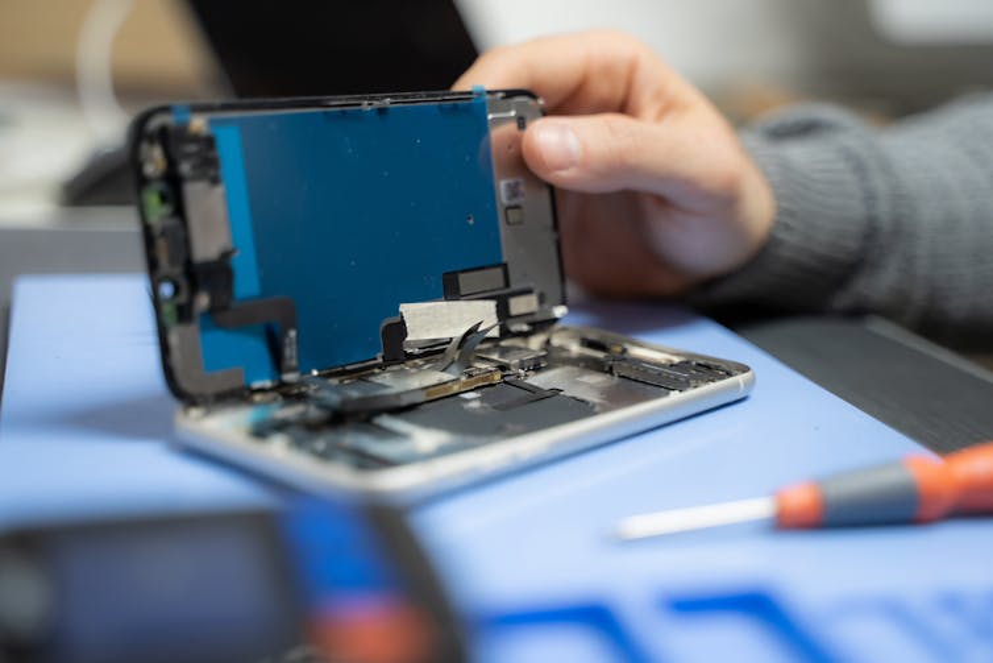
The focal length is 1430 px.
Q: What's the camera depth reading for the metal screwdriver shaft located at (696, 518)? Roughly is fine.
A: 361mm
